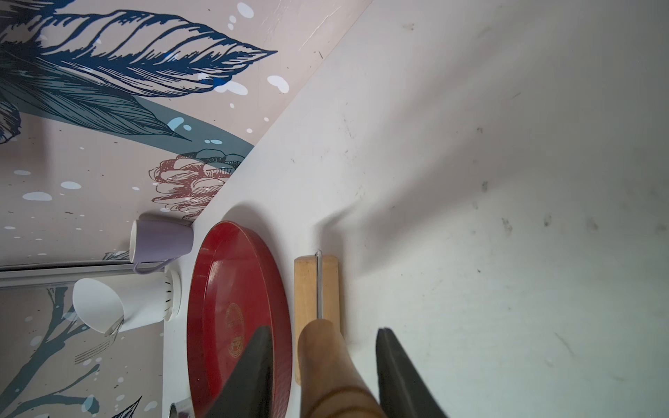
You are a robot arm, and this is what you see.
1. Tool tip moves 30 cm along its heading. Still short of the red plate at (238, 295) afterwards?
no
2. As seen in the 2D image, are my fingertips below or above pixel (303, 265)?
below
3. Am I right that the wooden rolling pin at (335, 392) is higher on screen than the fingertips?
no
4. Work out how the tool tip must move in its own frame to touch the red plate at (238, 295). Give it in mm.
149 mm left, 181 mm down, 196 mm forward
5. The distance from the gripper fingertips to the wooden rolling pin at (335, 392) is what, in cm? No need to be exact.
2 cm
